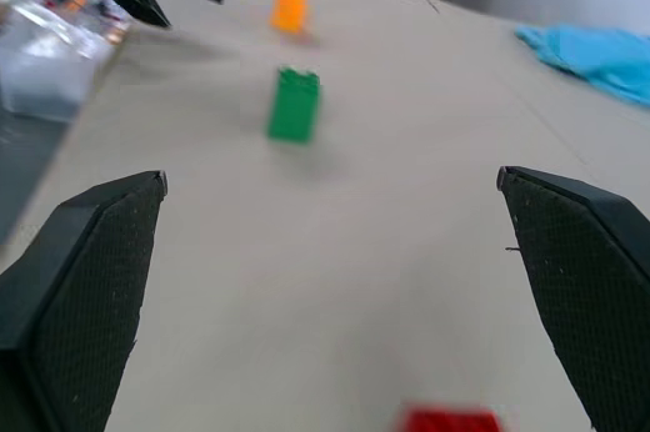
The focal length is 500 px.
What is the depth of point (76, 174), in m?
0.269
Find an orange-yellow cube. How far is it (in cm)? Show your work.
Position in the image: (290, 10)
Edges: (275, 5), (306, 11)
Size in pixels = sqrt((306 - 275)^2 + (11 - 5)^2) = 32 px
Real size: about 3.3 cm
Depth = focal length * real size / size in pixels = 500 * 3.3 / 32 = 51.6 cm
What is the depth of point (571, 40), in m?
0.655
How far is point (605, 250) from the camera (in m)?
0.070
